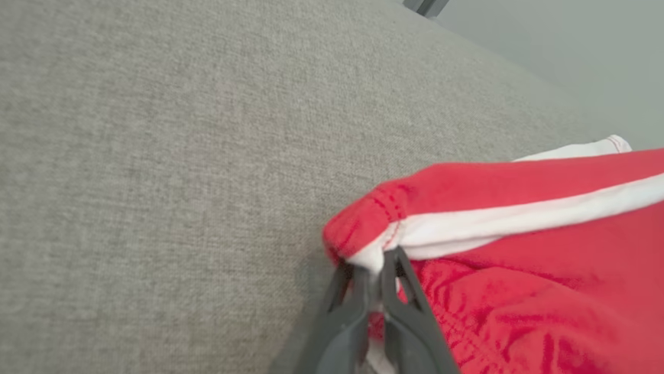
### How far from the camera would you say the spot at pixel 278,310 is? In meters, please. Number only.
0.106

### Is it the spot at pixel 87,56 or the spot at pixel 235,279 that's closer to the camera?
spot at pixel 235,279

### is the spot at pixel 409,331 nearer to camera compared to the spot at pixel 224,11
Yes.

